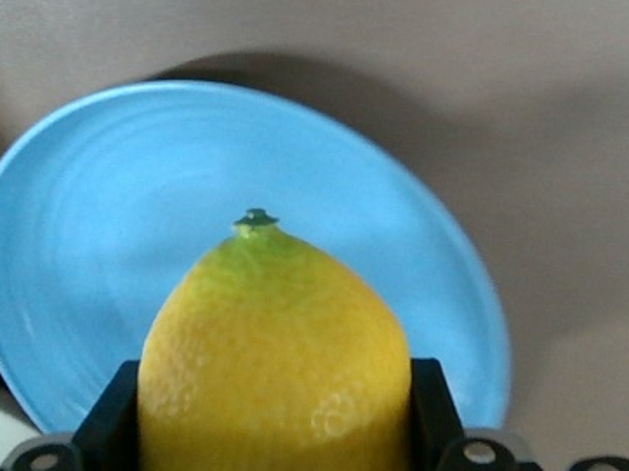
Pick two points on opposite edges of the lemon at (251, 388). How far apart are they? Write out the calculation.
Physical span ≈ 5.5 cm
Edge pixels: (138, 388), (409, 388)
Apparent span = 409 - 138 = 271 px
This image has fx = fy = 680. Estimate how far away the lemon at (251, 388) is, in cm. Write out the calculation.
Depth = focal length * physical span / apparent span = 680 * 5.5 / 271 = 13.8 cm
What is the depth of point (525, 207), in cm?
22.8
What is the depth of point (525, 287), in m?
0.239
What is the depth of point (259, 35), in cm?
22.7
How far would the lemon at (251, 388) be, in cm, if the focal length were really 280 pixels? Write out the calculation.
Depth = focal length * physical span / apparent span = 280 * 5.5 / 271 = 5.7 cm
